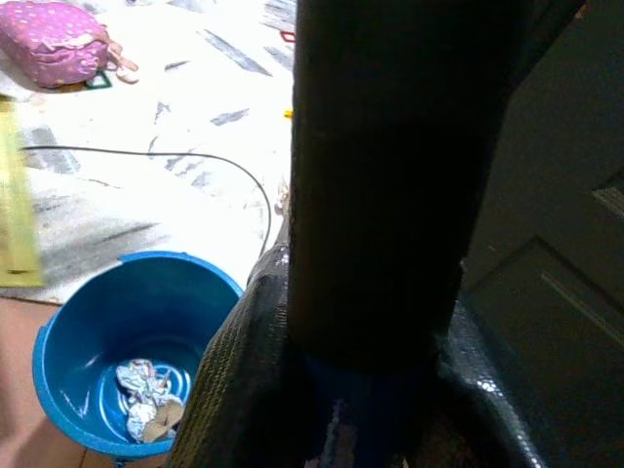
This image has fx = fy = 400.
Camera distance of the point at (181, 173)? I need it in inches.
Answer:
40.6 in.
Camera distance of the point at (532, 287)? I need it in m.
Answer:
0.483 m.
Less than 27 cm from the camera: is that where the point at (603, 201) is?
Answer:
No.
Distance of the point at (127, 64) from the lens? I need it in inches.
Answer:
47.2 in.
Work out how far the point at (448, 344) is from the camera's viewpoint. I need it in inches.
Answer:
2.4 in.
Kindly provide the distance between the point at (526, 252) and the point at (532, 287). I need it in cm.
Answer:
4.8 cm.
